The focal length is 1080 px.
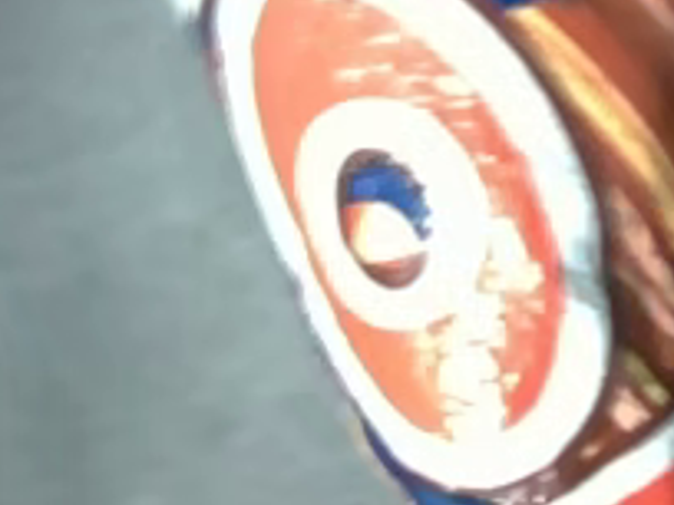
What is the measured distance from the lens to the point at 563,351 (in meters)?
0.065

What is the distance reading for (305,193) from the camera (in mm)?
73

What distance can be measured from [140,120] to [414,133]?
41mm

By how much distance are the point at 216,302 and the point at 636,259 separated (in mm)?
48

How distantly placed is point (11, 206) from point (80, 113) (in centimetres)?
1.2

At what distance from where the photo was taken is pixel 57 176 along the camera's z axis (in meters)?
0.107

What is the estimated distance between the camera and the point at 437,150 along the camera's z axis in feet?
0.217

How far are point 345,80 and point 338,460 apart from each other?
1.72 inches

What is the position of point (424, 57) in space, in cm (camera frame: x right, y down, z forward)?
(0.5, -1.2, 6.6)

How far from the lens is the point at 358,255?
7.1cm

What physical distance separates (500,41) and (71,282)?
0.058m

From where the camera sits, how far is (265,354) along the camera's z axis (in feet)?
0.333

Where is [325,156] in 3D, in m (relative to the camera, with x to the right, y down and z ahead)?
(0.000, -0.006, 0.071)

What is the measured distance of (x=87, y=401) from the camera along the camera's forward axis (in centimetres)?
11.1

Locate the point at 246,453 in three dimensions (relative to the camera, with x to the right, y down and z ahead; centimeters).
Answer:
(-0.8, 1.9, 10.4)

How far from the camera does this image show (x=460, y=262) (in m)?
0.067

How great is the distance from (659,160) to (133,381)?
61 mm

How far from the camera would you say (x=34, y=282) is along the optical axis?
4.33 inches

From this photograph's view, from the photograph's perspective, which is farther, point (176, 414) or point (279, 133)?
point (176, 414)

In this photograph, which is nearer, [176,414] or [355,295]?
[355,295]
